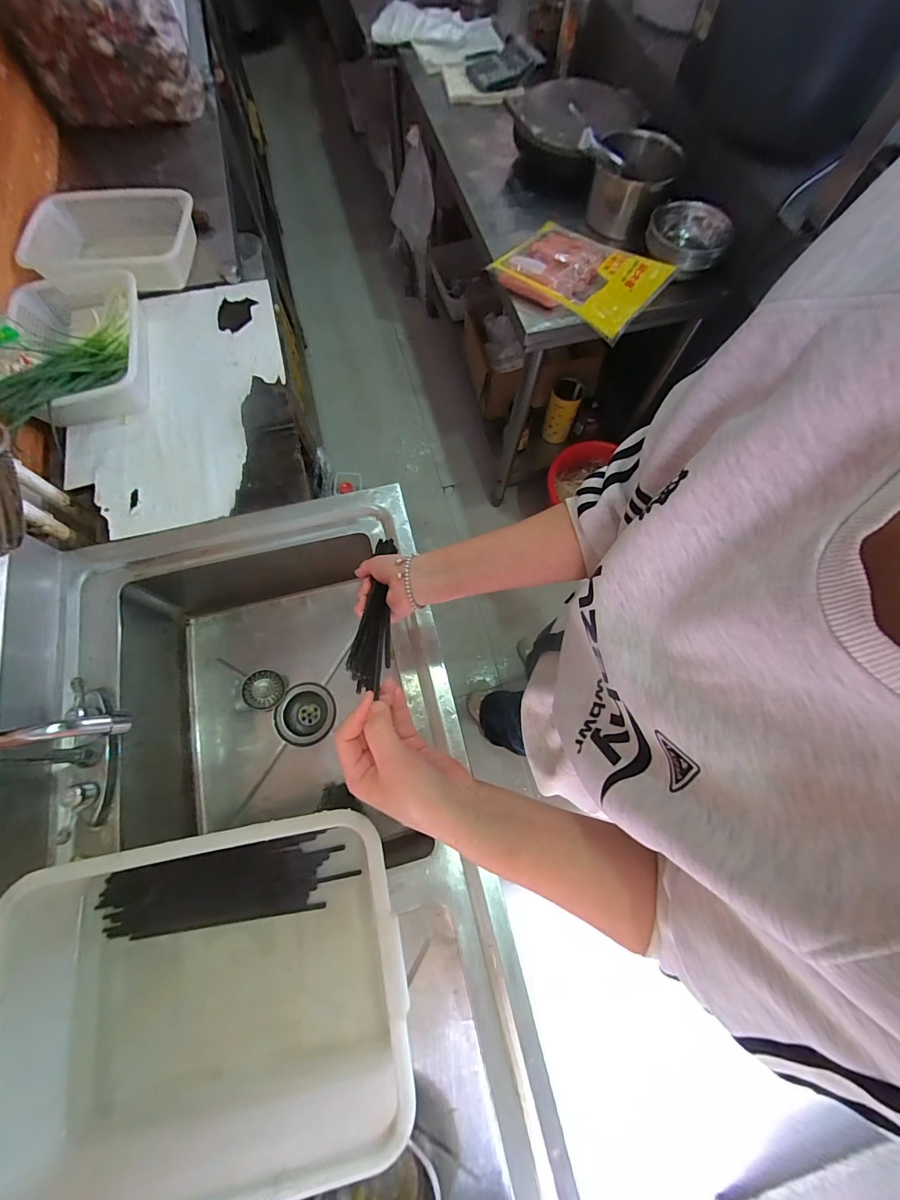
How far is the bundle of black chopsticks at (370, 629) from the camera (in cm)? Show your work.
Edge pixels: (394, 543), (357, 692)
Physical span ≈ 17.6 cm
Span in pixels = √((394 - 357)² + (692 - 543)²) = 154 px
Focal length ≈ 410 px
Distance from the camera = focal length × physical span / span in pixels = 410 × 17.6 / 154 = 46.9 cm
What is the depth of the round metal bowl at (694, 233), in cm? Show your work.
Edge pixels: (644, 238), (733, 238)
Physical span ≈ 17.9 cm
Span in pixels = 733 - 644 = 89 px
Distance from the camera = focal length × physical span / span in pixels = 410 × 17.9 / 89 = 82.5 cm
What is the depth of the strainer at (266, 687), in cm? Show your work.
Edge pixels: (241, 690), (286, 690)
Physical span ≈ 8.5 cm
Span in pixels = 286 - 241 = 45 px
Distance from the camera = focal length × physical span / span in pixels = 410 × 8.5 / 45 = 77.4 cm
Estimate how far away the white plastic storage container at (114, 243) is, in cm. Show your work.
Edge pixels: (18, 243), (197, 243)
Physical span ≈ 36.6 cm
Span in pixels = 197 - 18 = 179 px
Distance from the camera = focal length × physical span / span in pixels = 410 × 36.6 / 179 = 83.8 cm
